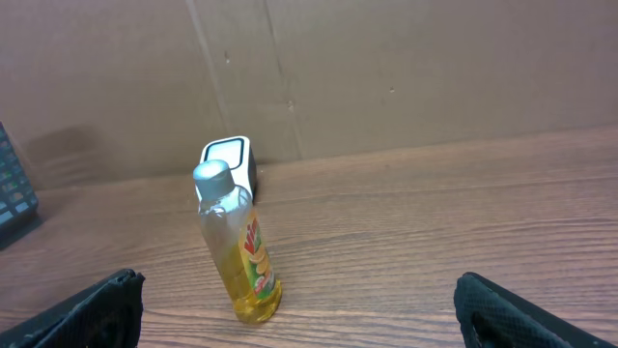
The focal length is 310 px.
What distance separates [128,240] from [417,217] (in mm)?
448

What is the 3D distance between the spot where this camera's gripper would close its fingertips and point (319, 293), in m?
0.25

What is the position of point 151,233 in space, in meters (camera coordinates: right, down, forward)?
(-0.254, 0.099, 0.511)

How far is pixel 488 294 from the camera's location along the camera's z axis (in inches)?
3.12

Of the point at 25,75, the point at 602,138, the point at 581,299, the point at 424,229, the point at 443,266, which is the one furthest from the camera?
the point at 25,75

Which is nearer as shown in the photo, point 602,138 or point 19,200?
point 602,138

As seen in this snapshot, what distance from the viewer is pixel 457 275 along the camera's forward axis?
314 mm

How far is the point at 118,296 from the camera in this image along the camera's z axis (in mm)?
83

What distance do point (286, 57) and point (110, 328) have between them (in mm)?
550

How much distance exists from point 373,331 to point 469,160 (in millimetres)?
352

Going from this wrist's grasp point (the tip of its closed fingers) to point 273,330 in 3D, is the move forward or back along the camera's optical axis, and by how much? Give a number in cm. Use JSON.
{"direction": "forward", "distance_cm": 20.6}

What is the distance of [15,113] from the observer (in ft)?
2.46

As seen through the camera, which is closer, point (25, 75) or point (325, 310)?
point (325, 310)

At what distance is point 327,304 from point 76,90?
0.72m

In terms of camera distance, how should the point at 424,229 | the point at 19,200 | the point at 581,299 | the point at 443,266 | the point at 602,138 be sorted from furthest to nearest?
the point at 19,200 > the point at 602,138 > the point at 424,229 > the point at 443,266 > the point at 581,299

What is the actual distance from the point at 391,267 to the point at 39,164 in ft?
3.06

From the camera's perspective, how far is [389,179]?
20.18 inches

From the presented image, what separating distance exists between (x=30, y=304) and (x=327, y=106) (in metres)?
0.54

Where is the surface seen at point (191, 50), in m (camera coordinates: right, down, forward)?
(-0.219, -0.233, 0.596)

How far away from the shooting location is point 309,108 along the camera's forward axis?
1.987ft

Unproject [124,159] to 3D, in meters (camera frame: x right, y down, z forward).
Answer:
(-0.440, -0.033, 0.752)

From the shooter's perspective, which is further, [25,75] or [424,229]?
[25,75]

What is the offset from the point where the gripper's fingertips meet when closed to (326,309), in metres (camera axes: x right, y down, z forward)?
(0.021, 0.101, 0.214)

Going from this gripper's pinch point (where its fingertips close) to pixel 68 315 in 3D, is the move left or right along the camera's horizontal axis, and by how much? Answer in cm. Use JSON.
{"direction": "left", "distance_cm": 5.1}

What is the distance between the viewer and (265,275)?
11.75 inches

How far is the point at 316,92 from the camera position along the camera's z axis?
589mm

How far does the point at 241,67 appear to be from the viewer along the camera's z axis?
1.944 ft
